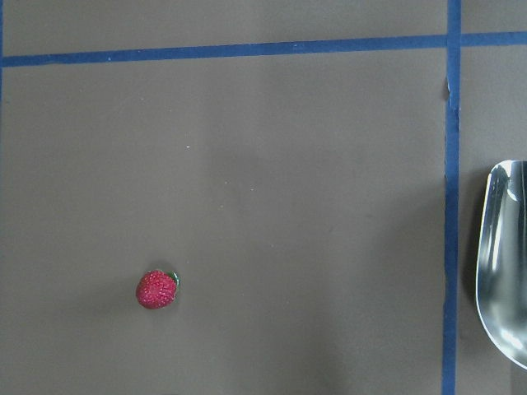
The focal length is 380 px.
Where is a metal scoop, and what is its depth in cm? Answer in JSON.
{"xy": [502, 253], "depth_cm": 27.6}
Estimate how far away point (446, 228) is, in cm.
29.8
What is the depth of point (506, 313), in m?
0.273
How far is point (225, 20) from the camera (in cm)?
32.1
